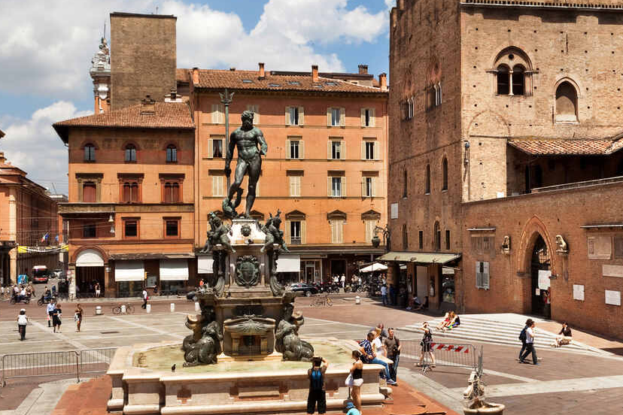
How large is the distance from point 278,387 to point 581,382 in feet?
30.2

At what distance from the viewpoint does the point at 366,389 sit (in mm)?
14909

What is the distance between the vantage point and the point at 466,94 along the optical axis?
35.6 metres

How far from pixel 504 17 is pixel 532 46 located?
6.63 ft

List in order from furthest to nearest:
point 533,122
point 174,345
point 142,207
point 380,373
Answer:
point 142,207 > point 533,122 > point 174,345 > point 380,373

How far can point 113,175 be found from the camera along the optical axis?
2094 inches

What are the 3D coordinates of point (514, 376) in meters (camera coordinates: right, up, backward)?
(5.59, -4.66, -20.12)

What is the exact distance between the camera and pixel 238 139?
18.0 m

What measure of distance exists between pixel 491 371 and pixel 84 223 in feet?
127

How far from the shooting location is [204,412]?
45.6ft

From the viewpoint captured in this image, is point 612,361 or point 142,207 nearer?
point 612,361

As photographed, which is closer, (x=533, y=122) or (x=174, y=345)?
(x=174, y=345)

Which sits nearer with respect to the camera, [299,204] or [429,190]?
[429,190]

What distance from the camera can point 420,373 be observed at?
67.1 feet

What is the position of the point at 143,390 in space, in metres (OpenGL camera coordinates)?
(-3.33, -3.62, -13.85)

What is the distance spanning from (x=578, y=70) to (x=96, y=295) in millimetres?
35698

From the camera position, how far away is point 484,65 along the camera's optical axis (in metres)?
35.8

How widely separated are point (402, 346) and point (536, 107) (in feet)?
54.2

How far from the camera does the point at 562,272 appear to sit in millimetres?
29158

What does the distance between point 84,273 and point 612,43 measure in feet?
126

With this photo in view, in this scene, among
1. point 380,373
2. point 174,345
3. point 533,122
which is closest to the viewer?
point 380,373

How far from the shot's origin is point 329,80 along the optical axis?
60100mm

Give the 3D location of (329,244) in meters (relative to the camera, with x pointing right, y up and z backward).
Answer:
(1.35, -2.91, -55.75)
